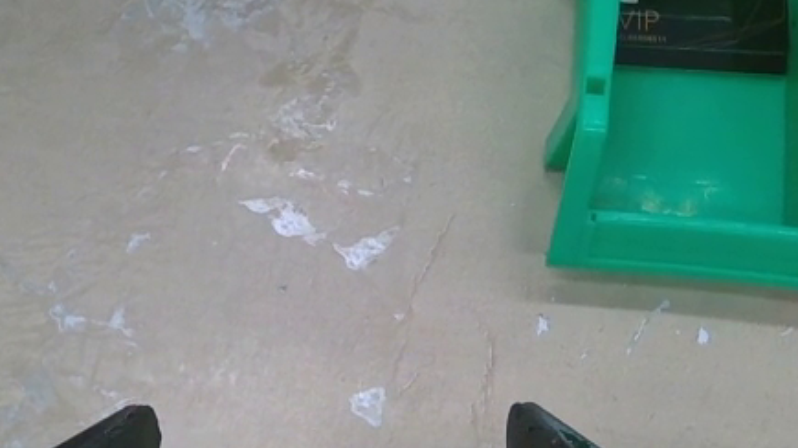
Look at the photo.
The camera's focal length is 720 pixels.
Sideways adjustment for the dark card? Tell me briefly.
Close to 16.7 centimetres to the right.
Along the gripper's pointing direction, how far is the fingertip plane from the dark card? Tell me briefly.
24.2 centimetres along the approach axis.
